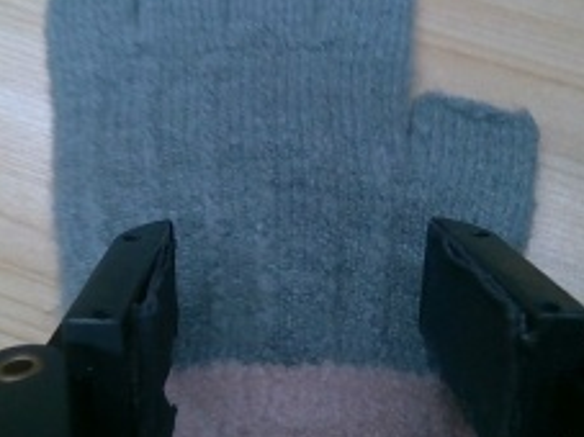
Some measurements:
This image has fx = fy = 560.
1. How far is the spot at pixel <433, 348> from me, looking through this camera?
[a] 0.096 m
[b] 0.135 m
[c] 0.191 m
[a] 0.096 m
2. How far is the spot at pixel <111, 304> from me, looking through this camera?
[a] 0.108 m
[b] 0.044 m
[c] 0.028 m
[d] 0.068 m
[d] 0.068 m
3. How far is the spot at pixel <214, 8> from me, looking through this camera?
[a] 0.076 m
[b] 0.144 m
[b] 0.144 m
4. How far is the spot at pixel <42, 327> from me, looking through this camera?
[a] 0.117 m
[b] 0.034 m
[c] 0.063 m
[a] 0.117 m
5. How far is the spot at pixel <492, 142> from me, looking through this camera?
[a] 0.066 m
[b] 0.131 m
[b] 0.131 m
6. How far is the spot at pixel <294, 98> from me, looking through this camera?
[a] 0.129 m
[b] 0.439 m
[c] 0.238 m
[a] 0.129 m
